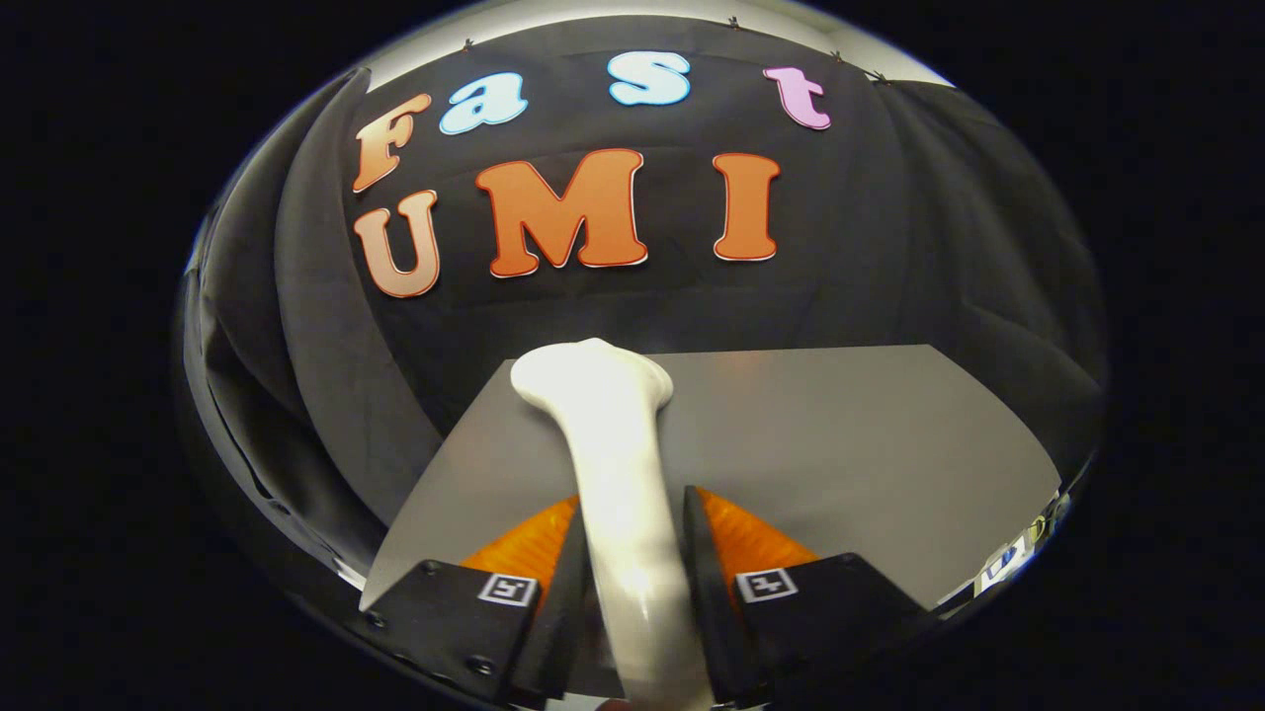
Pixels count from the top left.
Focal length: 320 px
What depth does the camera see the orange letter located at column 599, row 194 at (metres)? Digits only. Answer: 0.655
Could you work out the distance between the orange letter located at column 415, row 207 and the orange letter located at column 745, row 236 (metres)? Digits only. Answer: 0.886
